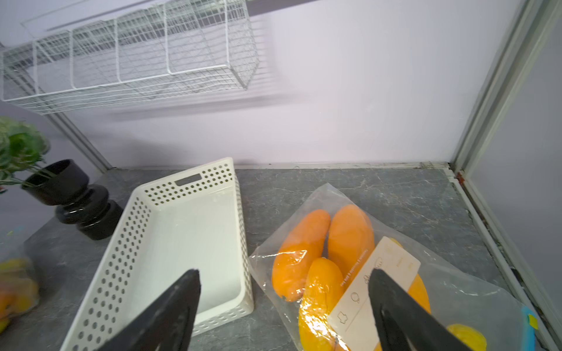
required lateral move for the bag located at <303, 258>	right
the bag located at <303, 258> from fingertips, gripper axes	right 32 mm, down 158 mm, forward 152 mm
